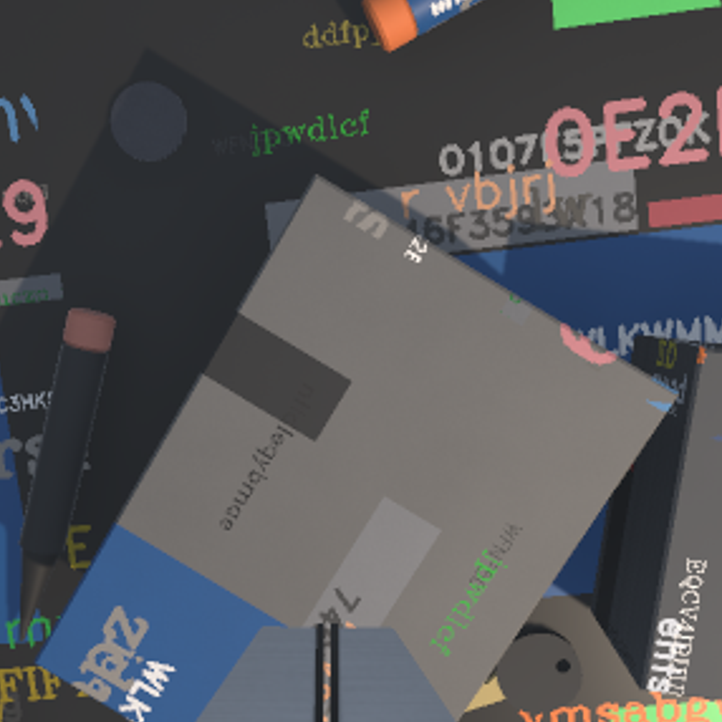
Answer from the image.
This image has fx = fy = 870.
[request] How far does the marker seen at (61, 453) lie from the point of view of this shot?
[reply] roughly 0.229 metres
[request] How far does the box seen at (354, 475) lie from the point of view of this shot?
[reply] roughly 0.181 metres
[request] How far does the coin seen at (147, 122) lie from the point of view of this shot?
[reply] roughly 0.231 metres
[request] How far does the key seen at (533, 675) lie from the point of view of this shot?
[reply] roughly 0.241 metres
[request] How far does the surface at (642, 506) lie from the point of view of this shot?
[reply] roughly 0.210 metres
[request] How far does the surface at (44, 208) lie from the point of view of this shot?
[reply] roughly 0.236 metres
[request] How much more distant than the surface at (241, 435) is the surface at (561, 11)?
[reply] roughly 0.048 metres
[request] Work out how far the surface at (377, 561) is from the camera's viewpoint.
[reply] roughly 0.183 metres
